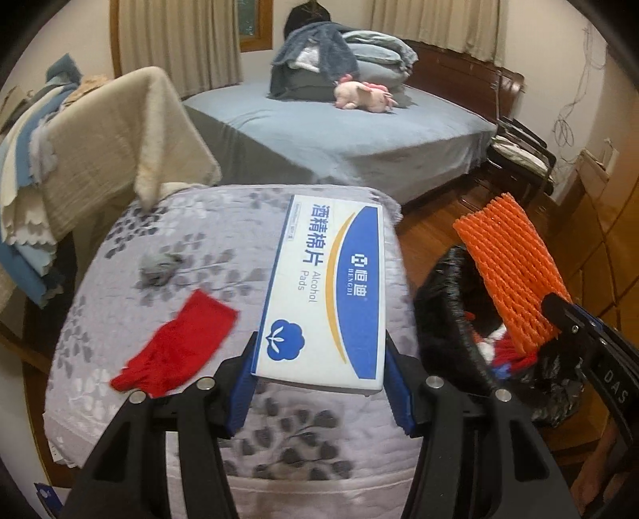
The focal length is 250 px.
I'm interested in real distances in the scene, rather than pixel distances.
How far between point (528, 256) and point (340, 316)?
0.538 feet

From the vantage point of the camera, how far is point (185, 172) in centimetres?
53.2

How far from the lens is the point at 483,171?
5.218 ft

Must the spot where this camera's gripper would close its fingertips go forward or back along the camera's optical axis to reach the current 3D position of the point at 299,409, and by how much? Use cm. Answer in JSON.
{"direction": "forward", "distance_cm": 9.8}

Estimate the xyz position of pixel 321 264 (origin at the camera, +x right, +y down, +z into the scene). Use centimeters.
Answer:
(0.1, -0.4, 11.7)

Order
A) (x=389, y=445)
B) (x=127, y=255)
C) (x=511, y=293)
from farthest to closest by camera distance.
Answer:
(x=127, y=255), (x=389, y=445), (x=511, y=293)

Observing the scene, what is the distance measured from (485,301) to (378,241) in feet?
1.379

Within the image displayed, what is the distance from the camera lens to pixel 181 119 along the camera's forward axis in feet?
1.423

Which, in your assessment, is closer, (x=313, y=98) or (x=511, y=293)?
(x=511, y=293)

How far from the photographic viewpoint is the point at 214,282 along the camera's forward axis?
32.4 cm

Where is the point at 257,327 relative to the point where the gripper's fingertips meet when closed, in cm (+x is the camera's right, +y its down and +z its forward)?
(-7.5, 3.3, 15.6)

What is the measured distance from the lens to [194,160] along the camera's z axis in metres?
0.537

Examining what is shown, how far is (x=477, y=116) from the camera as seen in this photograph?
134.9 cm

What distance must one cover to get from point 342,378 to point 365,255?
0.060 metres

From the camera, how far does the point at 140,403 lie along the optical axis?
57 mm

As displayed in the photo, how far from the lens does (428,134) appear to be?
909 mm

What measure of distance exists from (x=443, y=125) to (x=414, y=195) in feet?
1.602

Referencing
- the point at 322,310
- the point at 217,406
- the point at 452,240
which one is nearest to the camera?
the point at 217,406

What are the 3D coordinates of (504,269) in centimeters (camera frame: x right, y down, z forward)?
(14.7, -0.2, 15.4)

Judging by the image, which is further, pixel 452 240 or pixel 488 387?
pixel 452 240

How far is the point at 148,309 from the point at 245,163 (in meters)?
0.827

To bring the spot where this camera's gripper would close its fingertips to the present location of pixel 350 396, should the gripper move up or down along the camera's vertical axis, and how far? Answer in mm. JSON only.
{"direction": "down", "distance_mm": 99}

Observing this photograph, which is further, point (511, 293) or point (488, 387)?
point (488, 387)

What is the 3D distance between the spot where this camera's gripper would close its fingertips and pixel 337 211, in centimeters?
6.9

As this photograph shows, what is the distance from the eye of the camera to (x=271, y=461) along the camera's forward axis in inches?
7.54

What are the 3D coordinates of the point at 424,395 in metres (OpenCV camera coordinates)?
(0.036, 0.041, 0.070)

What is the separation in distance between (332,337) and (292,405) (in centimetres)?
17.8
